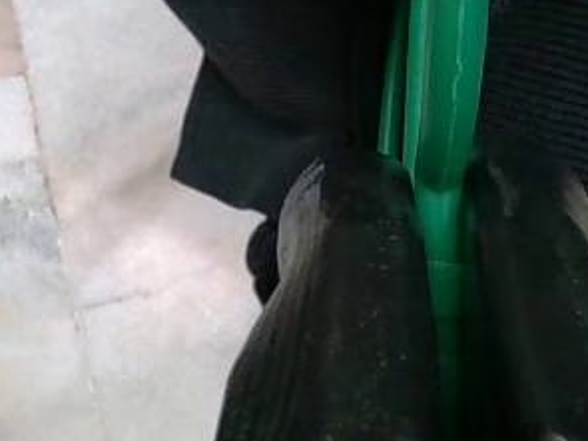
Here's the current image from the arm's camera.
The real-world distance between the spot at pixel <204, 94> and the spot at pixel <122, 404> is approximately 68.3 centimetres.
For the spot at pixel <122, 404> versus the spot at pixel <42, 78>, closer to the camera is the spot at pixel <122, 404>.
Seen from the camera, the spot at pixel <18, 24> lies at a depth of 97.9 centimetres.
In camera coordinates, the spot at pixel <469, 46> has a depth of 7.5 centimetres.
The distance between the camera and the spot at pixel <204, 94> comes out to 17.8 centimetres.
From the viewpoint of this photo, the spot at pixel <501, 220> is 7.1 centimetres away.
A string stretched from the spot at pixel <469, 46> to the spot at pixel <501, 220> would measure 1.7 centimetres.
The range from the camera to the spot at pixel <140, 348> is 83.4 centimetres.
